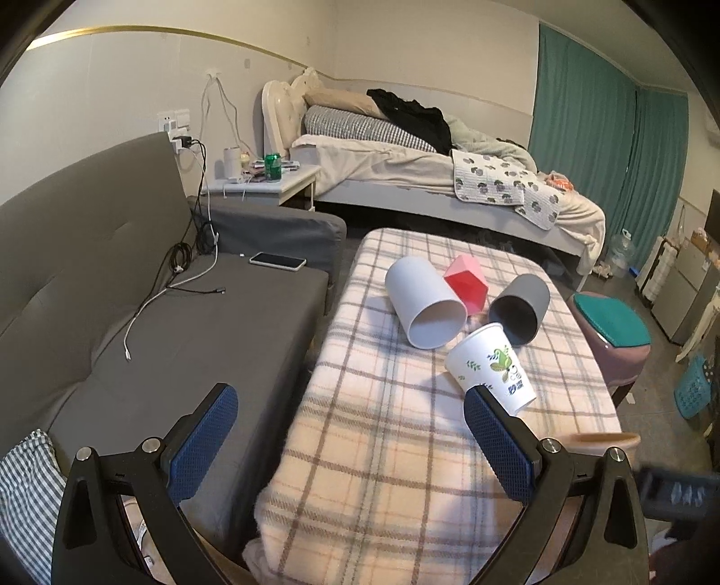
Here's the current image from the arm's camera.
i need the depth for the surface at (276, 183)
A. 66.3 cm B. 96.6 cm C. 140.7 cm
B. 96.6 cm
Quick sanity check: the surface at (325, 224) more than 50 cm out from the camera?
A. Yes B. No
A. Yes
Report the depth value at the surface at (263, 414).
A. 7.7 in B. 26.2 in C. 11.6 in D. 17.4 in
D. 17.4 in
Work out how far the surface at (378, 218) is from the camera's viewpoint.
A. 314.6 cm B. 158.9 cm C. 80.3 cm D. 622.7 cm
B. 158.9 cm
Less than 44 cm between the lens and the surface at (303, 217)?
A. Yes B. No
B. No
